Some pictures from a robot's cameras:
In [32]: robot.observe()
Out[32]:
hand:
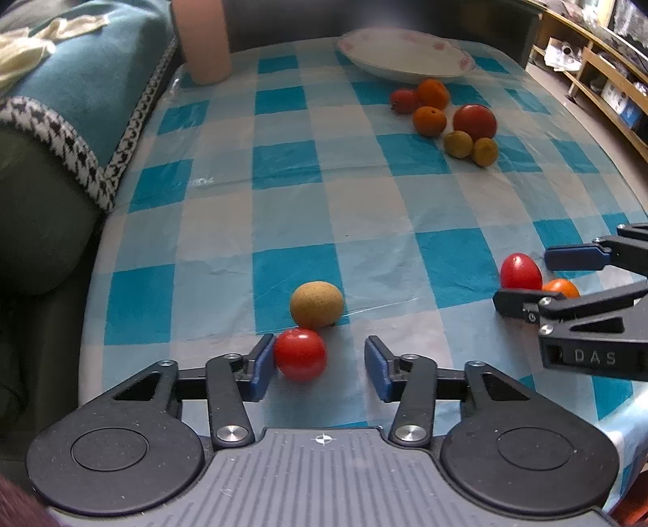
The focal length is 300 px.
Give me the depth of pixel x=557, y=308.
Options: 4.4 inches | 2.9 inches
4.4 inches
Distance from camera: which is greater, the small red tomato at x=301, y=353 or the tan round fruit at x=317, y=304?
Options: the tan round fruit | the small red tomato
the tan round fruit
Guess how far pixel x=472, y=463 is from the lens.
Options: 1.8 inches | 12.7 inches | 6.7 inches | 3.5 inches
1.8 inches
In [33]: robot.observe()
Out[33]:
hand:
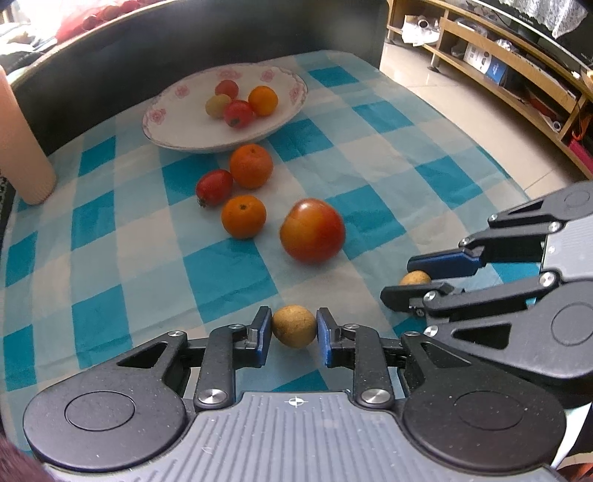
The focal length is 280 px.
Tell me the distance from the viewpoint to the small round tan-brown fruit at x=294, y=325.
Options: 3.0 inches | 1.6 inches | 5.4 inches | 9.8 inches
5.4 inches
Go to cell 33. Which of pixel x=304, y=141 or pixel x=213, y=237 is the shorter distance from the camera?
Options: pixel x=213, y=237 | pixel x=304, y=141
pixel x=213, y=237
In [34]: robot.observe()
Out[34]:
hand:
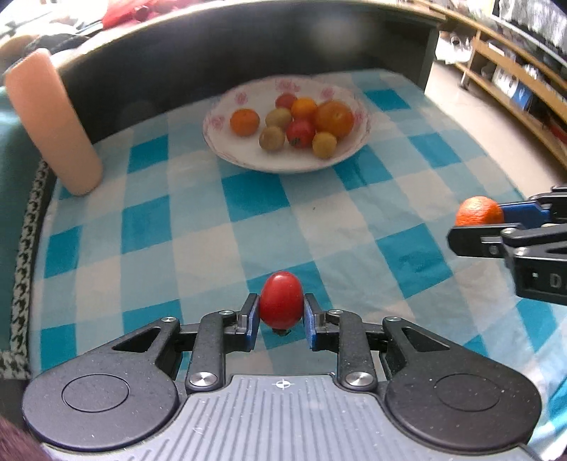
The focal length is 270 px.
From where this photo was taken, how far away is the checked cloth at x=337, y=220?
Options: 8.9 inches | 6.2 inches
8.9 inches
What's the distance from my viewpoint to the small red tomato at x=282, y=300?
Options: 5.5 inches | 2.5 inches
5.5 inches
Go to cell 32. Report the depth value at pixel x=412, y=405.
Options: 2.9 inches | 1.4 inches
2.9 inches
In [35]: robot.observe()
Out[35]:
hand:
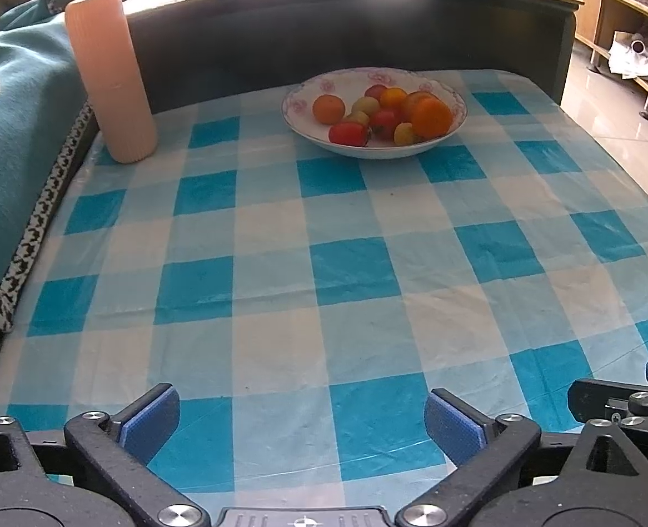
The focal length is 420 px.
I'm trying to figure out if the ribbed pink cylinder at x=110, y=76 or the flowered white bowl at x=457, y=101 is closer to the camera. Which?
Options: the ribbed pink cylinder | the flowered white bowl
the ribbed pink cylinder
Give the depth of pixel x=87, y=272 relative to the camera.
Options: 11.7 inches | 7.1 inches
11.7 inches
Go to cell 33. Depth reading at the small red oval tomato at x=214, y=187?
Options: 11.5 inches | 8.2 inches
8.2 inches
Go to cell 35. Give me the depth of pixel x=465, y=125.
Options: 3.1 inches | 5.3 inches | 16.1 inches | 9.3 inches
16.1 inches
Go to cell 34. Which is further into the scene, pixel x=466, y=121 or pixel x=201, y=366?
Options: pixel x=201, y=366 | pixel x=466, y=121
pixel x=466, y=121
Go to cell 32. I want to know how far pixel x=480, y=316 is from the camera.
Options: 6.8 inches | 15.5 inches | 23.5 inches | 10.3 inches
6.8 inches
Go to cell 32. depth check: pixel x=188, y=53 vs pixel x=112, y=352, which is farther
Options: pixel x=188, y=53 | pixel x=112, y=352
pixel x=188, y=53
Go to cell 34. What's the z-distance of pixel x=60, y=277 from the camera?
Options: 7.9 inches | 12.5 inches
7.9 inches
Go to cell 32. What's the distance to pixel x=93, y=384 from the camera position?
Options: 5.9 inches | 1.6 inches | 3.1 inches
5.9 inches
